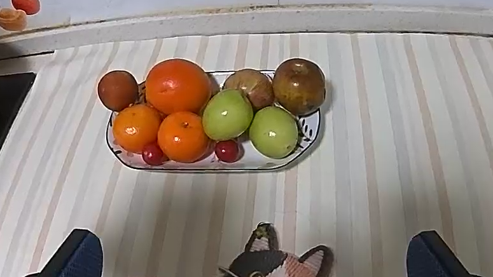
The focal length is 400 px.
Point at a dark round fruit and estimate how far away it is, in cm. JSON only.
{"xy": [116, 89], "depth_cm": 48.0}
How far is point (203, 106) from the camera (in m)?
0.495
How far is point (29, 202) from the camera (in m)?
0.471
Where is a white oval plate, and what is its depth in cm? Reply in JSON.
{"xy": [254, 161], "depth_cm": 46.5}
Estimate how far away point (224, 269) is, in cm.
39.7
